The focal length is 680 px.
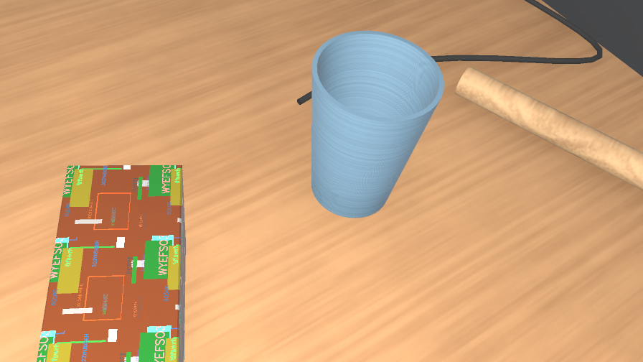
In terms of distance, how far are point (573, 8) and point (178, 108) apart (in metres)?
0.768

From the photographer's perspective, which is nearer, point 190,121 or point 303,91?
point 190,121

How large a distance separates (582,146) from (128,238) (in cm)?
34.8

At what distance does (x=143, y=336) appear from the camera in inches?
12.32

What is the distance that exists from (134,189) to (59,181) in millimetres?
120

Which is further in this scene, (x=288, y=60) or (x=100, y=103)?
(x=288, y=60)

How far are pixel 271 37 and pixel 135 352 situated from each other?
0.341 metres

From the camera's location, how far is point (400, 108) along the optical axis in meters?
0.454

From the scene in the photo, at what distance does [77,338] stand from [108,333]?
14 millimetres

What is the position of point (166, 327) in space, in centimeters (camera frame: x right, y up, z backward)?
(-7.3, -6.8, -31.7)

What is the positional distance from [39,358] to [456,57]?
418mm

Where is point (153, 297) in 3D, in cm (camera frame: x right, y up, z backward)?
(-8.1, -5.6, -32.6)

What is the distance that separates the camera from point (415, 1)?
64.2 cm

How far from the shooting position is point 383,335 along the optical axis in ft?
1.361

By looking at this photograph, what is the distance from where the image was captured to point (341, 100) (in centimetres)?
46.0

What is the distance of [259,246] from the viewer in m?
0.445

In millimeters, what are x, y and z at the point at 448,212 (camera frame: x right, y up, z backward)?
(90, -22, -483)

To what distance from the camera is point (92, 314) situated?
31.7cm

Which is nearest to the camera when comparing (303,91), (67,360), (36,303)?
(67,360)

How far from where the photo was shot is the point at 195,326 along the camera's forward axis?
40.3cm

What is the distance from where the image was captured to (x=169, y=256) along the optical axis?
342mm

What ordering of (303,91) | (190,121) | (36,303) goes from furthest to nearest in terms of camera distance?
(303,91) → (190,121) → (36,303)
